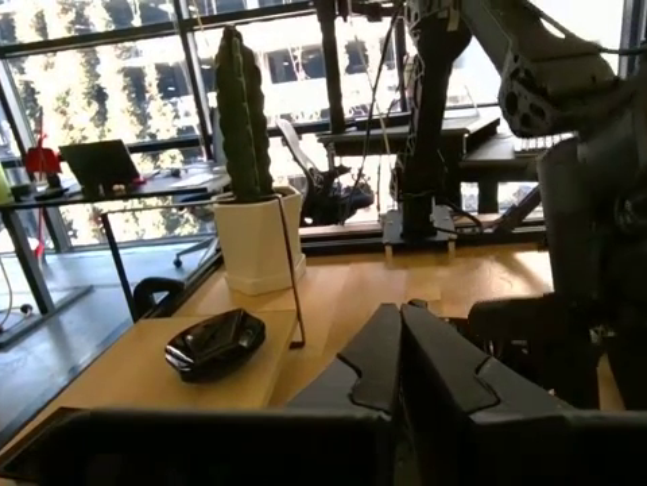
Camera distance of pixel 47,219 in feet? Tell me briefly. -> The distance from the camera to pixel 47,219 is 11.2 feet.
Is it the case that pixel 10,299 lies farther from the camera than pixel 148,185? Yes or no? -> Yes
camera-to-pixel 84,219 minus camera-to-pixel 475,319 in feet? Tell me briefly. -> The range offset of pixel 84,219 beyond pixel 475,319 is 10.1 feet.
